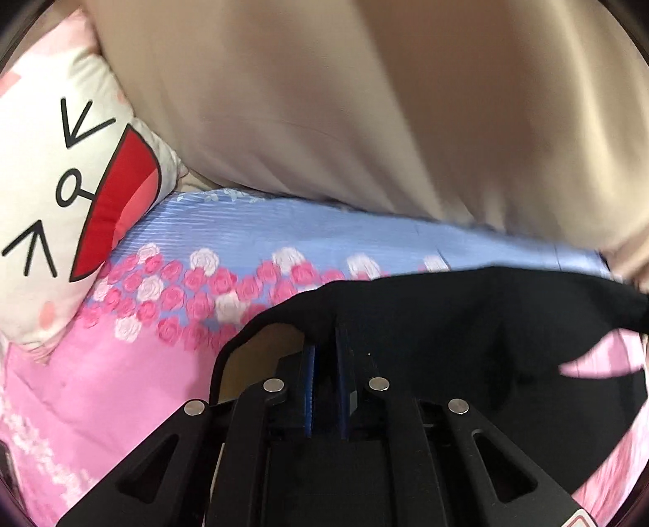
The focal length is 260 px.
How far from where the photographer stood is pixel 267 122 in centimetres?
23.3

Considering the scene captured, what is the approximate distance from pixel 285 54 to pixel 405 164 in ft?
0.569

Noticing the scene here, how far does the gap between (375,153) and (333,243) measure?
130mm

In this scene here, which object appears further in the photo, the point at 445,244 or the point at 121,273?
the point at 445,244

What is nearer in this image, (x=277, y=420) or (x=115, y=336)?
(x=277, y=420)

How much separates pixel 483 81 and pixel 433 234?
0.840 ft

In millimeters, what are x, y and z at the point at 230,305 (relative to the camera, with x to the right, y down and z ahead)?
(-102, 45, 261)

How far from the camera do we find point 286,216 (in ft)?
1.146

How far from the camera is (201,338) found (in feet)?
0.762

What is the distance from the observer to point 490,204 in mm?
274

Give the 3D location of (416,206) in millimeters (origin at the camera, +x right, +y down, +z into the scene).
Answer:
(125, -78, 326)

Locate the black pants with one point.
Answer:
(470, 324)

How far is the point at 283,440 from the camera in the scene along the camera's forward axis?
0.061m

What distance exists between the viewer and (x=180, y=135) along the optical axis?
25.9 centimetres

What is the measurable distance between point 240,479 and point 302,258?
0.278 m

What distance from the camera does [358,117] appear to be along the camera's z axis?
21.8 cm

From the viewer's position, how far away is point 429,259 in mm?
340

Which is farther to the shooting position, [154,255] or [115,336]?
[154,255]
